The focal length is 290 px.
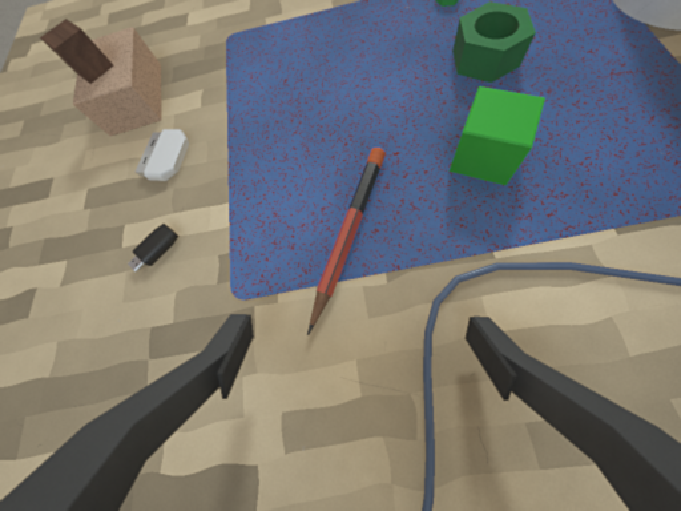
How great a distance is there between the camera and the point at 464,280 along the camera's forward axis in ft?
0.453

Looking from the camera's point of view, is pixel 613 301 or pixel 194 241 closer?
pixel 613 301

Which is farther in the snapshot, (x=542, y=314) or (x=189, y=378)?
(x=542, y=314)

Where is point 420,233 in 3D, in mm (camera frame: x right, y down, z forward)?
(42, -12, 152)

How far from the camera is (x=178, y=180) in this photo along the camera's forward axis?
0.188 metres

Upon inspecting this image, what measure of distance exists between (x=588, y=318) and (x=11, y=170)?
373mm

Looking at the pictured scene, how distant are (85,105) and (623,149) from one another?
320 mm

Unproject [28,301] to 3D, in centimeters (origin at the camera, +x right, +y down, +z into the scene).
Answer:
(-18.4, 2.7, 17.0)

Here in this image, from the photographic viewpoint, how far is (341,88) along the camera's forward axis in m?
0.197

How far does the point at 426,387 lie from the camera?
0.124 metres

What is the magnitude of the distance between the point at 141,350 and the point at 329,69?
0.212 meters

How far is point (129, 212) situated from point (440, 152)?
0.196m

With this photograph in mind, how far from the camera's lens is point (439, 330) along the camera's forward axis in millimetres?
134

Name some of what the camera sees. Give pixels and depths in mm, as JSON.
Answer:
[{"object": "pencil", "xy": [346, 234], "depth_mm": 148}, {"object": "cube", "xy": [498, 135], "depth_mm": 132}, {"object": "box", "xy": [123, 85], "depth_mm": 184}, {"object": "block", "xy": [77, 51], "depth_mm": 176}, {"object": "plug", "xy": [153, 246], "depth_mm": 162}, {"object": "nut", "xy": [492, 52], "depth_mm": 166}]

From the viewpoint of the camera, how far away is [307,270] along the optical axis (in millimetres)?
153

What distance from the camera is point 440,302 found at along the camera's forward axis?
136 mm

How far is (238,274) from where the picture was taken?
0.158m

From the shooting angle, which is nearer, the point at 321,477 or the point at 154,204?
the point at 321,477
